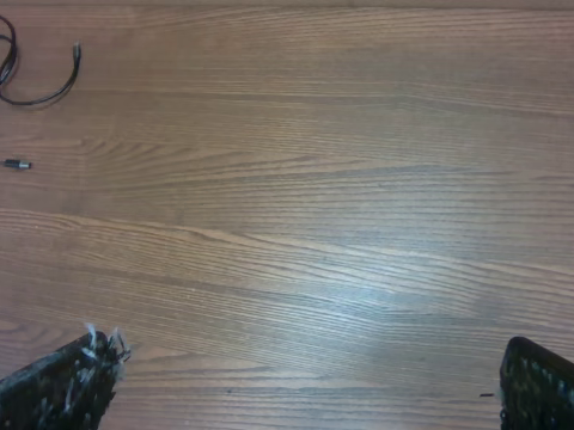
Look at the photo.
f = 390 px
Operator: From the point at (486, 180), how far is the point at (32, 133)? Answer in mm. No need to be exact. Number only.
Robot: 699
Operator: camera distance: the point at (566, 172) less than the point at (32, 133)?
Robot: yes
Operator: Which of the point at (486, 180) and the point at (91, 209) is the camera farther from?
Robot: point at (91, 209)
